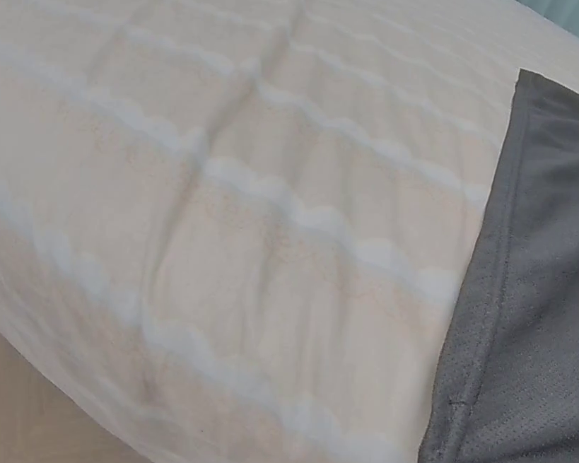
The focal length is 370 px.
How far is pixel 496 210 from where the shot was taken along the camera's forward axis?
177 mm

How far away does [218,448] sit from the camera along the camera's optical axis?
164 mm

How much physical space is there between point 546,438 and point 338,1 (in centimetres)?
47.5

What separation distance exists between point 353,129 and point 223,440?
0.18 metres

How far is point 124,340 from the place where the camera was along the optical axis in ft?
0.52

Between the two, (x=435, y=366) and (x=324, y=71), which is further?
(x=324, y=71)

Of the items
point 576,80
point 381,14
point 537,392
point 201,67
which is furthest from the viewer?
point 576,80

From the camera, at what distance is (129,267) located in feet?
0.50

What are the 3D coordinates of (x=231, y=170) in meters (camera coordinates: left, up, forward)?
(0.028, 0.029, 0.182)

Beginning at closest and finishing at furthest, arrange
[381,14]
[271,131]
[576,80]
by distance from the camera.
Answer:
[271,131], [381,14], [576,80]

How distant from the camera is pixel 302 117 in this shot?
0.723 ft

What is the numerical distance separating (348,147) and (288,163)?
40 mm

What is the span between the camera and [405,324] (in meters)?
0.13

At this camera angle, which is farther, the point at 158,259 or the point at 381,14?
the point at 381,14

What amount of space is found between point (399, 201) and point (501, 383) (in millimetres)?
102

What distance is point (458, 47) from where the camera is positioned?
1.271ft

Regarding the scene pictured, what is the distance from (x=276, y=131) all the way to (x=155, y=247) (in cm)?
9.2

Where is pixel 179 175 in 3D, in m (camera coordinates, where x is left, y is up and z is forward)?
(0.051, 0.026, 0.177)

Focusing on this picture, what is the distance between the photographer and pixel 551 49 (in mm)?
575

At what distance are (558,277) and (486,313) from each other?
0.06 metres

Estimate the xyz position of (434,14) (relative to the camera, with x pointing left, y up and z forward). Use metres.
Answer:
(-0.185, 0.326, 0.479)

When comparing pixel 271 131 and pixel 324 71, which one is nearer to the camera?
pixel 271 131

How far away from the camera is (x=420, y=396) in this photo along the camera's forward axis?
11.7 centimetres
